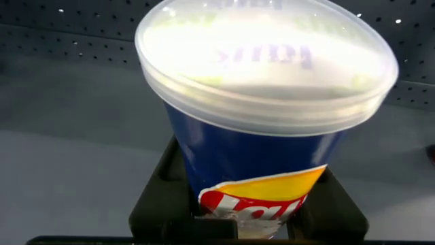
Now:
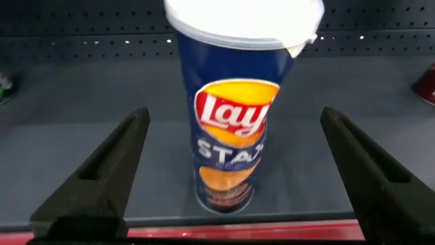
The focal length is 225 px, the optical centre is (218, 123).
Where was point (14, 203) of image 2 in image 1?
out of view
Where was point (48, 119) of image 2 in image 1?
[15, 127]
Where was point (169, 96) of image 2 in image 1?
[156, 120]
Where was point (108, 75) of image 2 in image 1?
[95, 81]
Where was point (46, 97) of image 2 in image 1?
[20, 98]
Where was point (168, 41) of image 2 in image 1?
hidden
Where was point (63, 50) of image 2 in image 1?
[51, 45]
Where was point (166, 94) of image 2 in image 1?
[153, 116]
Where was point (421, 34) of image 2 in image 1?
out of view
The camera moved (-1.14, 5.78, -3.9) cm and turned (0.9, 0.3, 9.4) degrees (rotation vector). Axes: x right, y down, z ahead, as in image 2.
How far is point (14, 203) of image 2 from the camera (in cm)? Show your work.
In image 1: out of view, so can't triangulate
Estimated depth ≈ 23.7 cm
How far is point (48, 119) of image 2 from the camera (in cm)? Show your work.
In image 1: (15, 127)
Lens distortion: small
Corrected for the turn = (15, 127) rotated by (-0.9, -0.3, -9.4) degrees = (16, 164)
Shift in y = 164 - 119 = 45 px
Pixels from centre = 164 - 123 = 41 px
Depth = (focal length × move down - pixels from centre × move ahead) / shift = (225 × 5.78 - 41 × (-3.9)) / 45 = (1300.5 - (-159.9)) / 45 = 1460.4 / 45 = 32.5 cm
